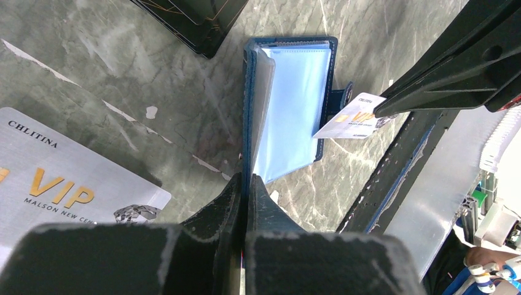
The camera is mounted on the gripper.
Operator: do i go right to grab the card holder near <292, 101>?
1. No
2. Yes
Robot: 2.
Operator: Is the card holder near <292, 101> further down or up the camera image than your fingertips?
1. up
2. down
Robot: 1.
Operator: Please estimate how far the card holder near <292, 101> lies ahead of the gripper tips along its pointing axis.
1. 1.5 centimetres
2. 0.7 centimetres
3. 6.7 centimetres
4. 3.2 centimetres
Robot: 3.
